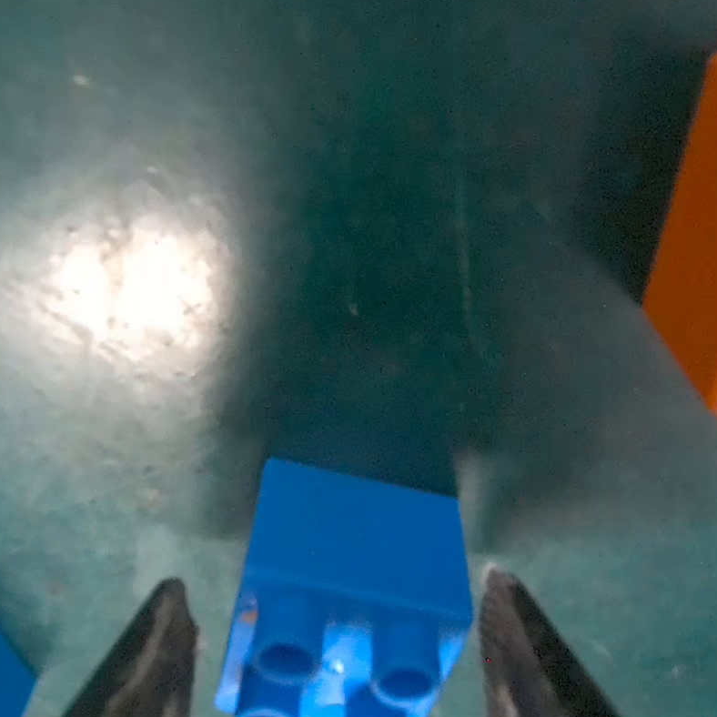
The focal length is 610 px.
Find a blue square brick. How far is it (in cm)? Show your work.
Pixel: (352, 606)
Endpoints: (237, 598), (463, 645)
Apparent size = √((463 - 237)² + (645 - 598)²) = 231 px
Physical size ≈ 3.1 cm
Depth = focal length × physical size / apparent size = 610 × 3.1 / 231 = 8.2 cm
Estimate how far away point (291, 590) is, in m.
0.081
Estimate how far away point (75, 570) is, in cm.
11.7
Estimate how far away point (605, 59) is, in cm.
7.0
